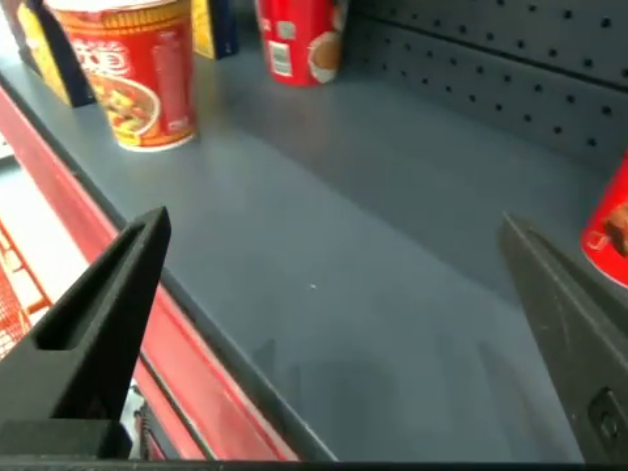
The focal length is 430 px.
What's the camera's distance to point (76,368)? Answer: About 7.3 cm from the camera.
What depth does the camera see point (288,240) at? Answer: I'd estimate 27.1 cm.
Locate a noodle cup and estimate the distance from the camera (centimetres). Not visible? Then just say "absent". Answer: (138,66), 29.0 cm
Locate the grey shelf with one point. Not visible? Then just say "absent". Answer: (346,262)
